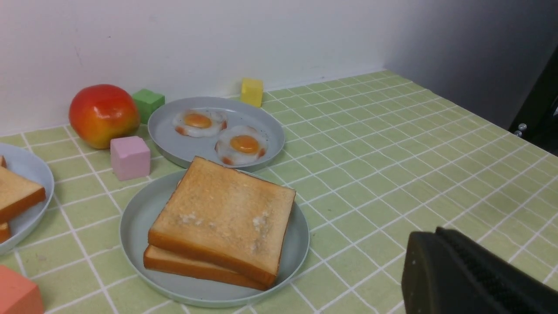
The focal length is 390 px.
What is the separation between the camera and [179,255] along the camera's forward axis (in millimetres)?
352

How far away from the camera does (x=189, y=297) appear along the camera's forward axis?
1.122 ft

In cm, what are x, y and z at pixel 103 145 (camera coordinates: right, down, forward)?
(-21.3, -2.0, 47.4)

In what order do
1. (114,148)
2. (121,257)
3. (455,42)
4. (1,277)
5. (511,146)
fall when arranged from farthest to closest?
(455,42), (511,146), (114,148), (121,257), (1,277)

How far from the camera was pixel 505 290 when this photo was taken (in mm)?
87

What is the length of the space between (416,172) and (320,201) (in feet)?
0.622

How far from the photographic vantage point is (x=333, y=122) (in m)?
0.683

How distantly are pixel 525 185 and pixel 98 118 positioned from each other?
0.620m

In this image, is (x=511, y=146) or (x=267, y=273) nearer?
(x=267, y=273)

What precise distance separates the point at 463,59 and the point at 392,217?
2.989 ft

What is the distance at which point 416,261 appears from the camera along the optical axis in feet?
0.343

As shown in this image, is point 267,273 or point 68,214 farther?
point 68,214

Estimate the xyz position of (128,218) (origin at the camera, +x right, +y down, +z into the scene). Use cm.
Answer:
(-15.1, 5.6, 39.0)

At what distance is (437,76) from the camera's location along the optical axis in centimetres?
115.9

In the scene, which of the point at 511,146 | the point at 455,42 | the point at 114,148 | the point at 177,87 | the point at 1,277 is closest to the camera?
the point at 1,277

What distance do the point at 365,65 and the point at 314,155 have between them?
410 millimetres

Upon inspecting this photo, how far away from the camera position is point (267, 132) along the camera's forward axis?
591 millimetres

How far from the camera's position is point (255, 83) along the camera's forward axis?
0.665m

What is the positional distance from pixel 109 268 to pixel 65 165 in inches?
6.60

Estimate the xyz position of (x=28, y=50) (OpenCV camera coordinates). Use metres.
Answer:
(-0.291, -0.128, 0.454)

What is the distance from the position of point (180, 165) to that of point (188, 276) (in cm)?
17.4

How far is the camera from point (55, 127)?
517 millimetres

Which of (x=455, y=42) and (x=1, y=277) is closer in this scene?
(x=1, y=277)
